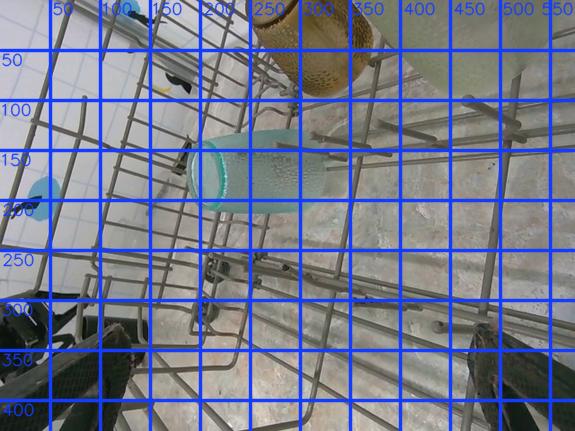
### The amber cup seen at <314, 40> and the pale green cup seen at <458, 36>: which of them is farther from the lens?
The amber cup.

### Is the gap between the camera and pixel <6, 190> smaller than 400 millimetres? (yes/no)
No.

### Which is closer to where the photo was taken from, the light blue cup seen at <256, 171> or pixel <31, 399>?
Pixel <31, 399>.

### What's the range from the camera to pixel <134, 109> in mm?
Approximately 383 millimetres.

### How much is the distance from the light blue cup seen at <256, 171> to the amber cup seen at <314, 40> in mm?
Approximately 99 millimetres.

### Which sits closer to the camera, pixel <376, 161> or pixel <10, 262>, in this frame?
Pixel <376, 161>.

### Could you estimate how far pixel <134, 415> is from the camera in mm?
Approximately 540 millimetres.

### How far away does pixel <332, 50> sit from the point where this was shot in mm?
Approximately 246 millimetres.

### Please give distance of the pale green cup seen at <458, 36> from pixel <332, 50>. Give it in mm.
Approximately 96 millimetres.

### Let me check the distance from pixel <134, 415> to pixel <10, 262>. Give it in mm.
Approximately 363 millimetres.

